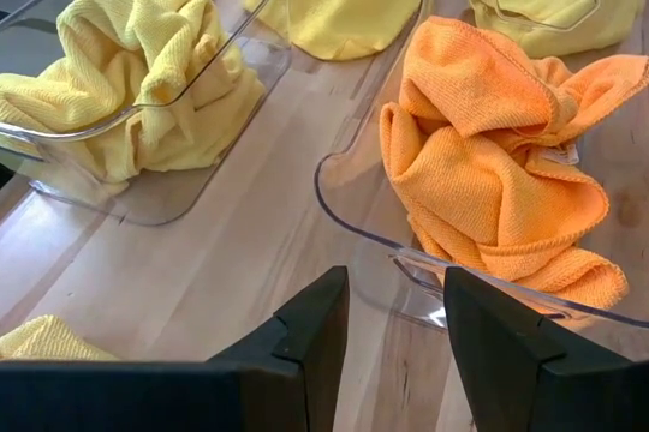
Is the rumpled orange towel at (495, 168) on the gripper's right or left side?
The rumpled orange towel at (495, 168) is positioned to the gripper's right.
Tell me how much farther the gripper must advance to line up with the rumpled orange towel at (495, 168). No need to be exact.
The gripper's remaining advance to be level with the rumpled orange towel at (495, 168) is 0.14 meters.
